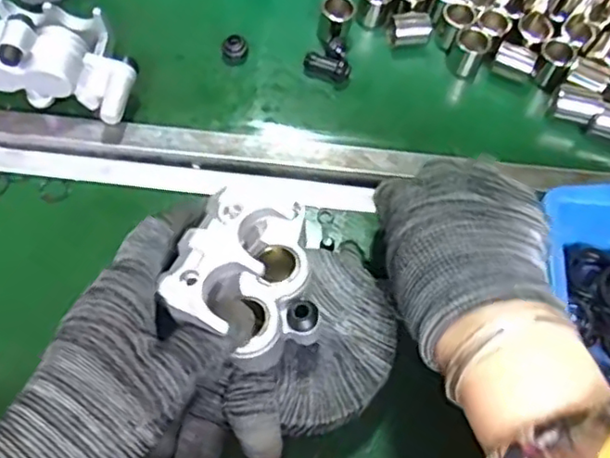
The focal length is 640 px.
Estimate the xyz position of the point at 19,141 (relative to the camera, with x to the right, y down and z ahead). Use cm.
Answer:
(-19.1, -5.9, 42.6)

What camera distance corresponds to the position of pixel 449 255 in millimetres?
286

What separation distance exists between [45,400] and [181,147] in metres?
0.214

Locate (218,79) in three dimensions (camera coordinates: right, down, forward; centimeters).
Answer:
(-6.3, -10.9, 46.1)

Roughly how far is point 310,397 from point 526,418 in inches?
4.87

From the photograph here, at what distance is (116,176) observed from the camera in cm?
42.6

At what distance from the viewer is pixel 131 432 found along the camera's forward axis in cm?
25.0

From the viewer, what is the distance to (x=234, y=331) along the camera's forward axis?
0.291m

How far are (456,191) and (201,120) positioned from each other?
20.9 centimetres

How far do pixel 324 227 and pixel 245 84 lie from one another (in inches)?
4.89

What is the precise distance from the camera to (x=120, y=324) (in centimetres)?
26.7

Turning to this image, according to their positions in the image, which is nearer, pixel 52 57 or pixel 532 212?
pixel 532 212

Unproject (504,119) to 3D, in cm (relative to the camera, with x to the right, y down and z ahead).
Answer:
(15.2, -8.4, 48.4)

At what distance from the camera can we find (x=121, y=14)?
48.0cm

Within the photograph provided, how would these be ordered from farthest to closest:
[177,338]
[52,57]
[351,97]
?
1. [351,97]
2. [52,57]
3. [177,338]

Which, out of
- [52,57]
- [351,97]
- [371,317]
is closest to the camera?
[371,317]

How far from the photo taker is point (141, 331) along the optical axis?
27.3 centimetres

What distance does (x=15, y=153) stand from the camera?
0.425 m

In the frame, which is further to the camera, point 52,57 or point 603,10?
point 603,10

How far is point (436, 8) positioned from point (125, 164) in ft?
0.838

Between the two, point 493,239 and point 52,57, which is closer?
point 493,239

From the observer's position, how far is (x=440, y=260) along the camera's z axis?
0.287 m

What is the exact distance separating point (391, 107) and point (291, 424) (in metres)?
0.241
